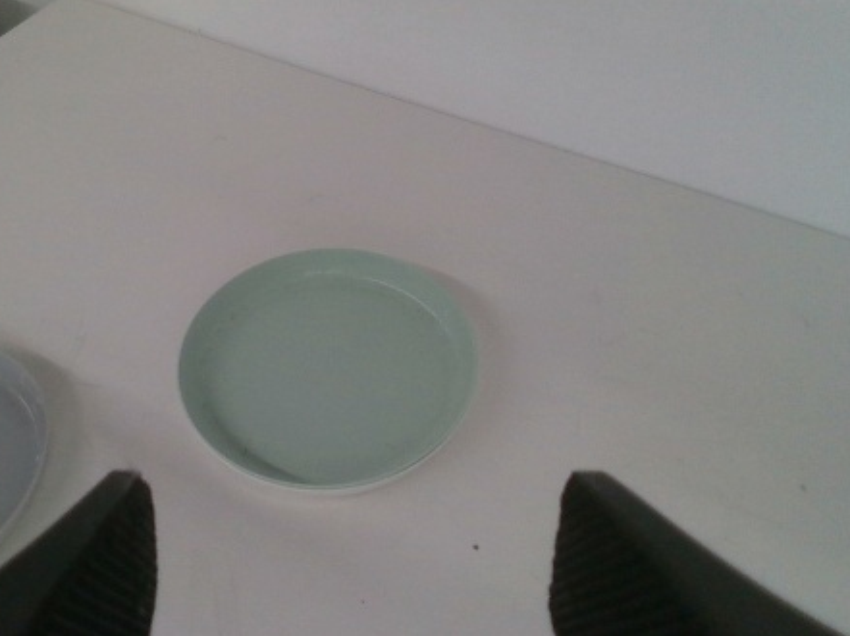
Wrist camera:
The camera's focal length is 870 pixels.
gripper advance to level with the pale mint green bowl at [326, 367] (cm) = 40
